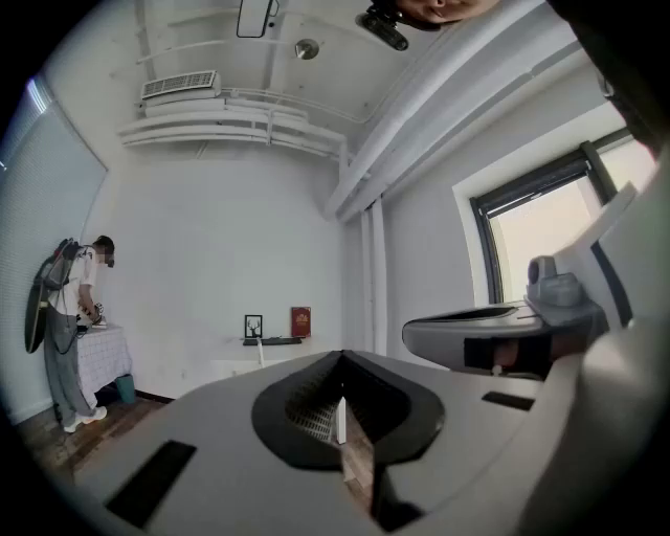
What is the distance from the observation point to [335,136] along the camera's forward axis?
133.6cm

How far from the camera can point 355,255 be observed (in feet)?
5.760

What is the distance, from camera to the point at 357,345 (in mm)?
1567

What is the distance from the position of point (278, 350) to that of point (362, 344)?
37.47 inches

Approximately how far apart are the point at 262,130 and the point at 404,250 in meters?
1.835

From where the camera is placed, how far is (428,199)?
1.017 m

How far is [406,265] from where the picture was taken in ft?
4.029

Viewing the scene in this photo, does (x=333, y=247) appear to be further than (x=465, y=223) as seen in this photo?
Yes

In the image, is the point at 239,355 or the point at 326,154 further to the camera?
the point at 326,154

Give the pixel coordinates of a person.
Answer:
(68, 326)

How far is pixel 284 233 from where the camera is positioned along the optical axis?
59.26 inches

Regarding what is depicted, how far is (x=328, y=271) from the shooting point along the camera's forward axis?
5.266 ft

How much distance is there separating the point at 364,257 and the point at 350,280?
35.9 centimetres

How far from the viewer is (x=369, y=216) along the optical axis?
4.744 ft

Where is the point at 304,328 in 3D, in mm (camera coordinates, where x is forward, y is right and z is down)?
(1383, -302, 538)

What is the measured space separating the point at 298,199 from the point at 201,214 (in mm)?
1022

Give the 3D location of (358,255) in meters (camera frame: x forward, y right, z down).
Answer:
(1.772, 0.244, -0.156)

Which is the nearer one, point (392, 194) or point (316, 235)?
point (392, 194)
